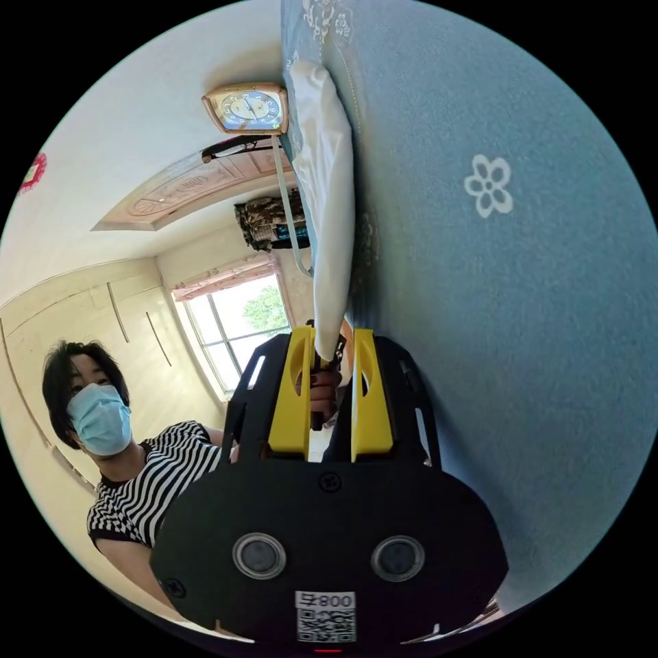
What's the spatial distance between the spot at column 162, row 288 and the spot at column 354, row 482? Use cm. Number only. 450.3
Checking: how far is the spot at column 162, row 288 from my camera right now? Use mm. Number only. 2910
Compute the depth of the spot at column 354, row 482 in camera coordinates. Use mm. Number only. 44
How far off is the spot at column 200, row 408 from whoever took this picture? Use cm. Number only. 360.0
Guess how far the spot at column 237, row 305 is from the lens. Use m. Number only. 3.552
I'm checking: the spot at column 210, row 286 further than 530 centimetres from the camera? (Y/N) N.
